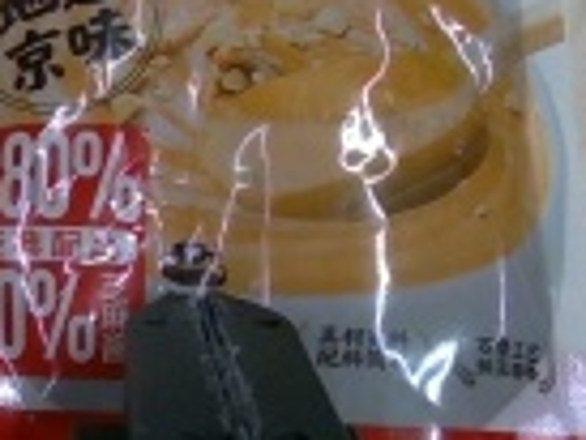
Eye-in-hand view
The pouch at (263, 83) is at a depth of 11.3 centimetres.
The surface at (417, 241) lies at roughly 11.2 centimetres from the camera.
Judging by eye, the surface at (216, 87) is 11.2 centimetres from the camera.
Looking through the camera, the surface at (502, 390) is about 11.3 centimetres away.
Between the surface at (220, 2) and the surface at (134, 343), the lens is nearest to the surface at (134, 343).
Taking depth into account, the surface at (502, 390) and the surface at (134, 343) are 4.8 centimetres apart.
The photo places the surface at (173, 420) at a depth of 7.4 centimetres.
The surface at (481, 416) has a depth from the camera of 11.2 centimetres.
